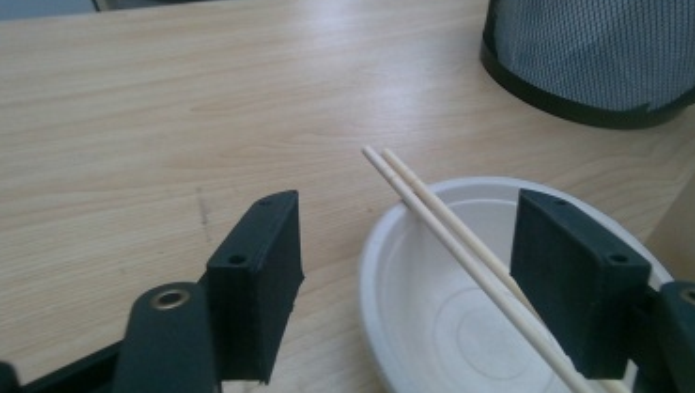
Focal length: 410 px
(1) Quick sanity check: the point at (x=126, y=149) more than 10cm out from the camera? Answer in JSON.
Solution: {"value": true}
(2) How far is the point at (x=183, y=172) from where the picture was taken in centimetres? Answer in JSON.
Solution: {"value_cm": 25.8}
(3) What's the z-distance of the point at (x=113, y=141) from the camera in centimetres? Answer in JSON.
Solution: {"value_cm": 27.3}
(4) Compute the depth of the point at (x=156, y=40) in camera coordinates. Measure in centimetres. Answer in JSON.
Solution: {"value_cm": 36.4}
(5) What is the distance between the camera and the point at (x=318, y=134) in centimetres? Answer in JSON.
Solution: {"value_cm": 29.0}
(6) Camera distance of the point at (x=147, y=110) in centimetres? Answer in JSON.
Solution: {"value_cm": 29.7}
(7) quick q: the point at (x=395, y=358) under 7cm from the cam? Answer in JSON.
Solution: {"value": false}
